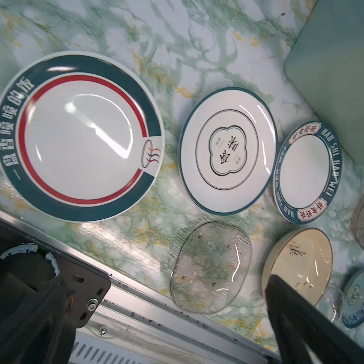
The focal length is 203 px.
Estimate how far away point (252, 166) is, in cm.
34.3
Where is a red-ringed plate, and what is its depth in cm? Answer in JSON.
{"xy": [78, 135], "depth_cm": 24.7}
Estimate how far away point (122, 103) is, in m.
0.25
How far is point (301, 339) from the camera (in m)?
0.07
